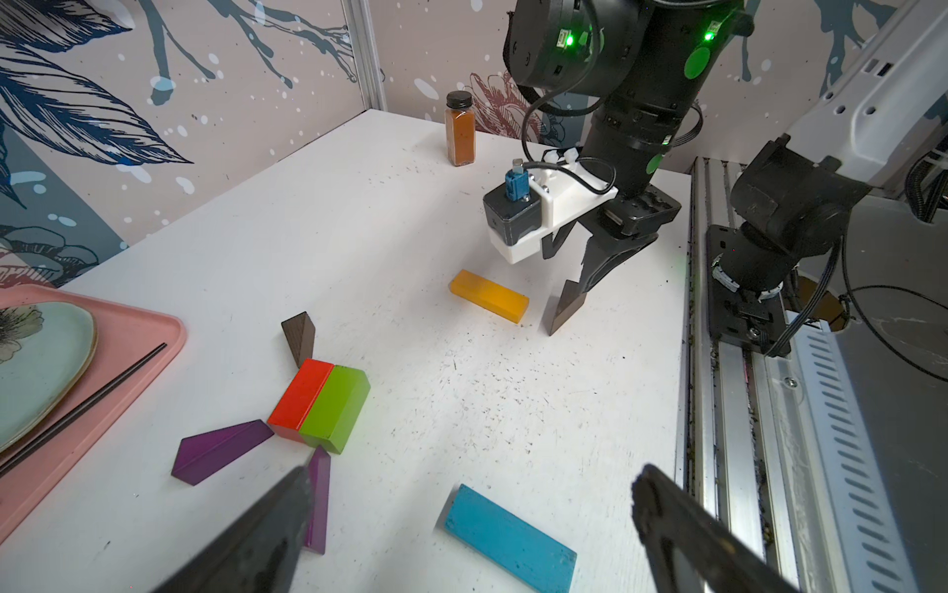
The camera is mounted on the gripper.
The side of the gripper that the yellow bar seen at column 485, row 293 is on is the right.
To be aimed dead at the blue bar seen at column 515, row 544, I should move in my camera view down.
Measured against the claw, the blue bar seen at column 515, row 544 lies right.
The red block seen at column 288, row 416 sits two hundred forty millimetres from the gripper's fingertips.
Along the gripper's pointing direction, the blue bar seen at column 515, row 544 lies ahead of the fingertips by sixty-eight millimetres.
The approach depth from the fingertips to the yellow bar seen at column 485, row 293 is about two hundred seventy-nine millimetres.
